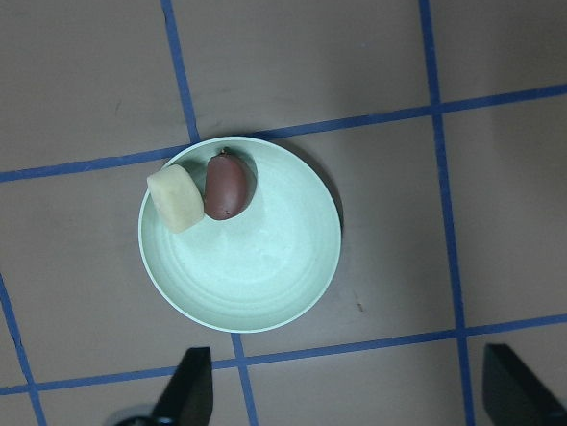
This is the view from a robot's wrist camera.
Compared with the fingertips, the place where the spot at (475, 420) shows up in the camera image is lower.
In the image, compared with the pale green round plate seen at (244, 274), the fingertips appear lower.
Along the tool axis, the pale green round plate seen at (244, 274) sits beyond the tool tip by 0.31 metres.
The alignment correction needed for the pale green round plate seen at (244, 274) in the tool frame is 0.08 metres to the left and 0.06 metres down.
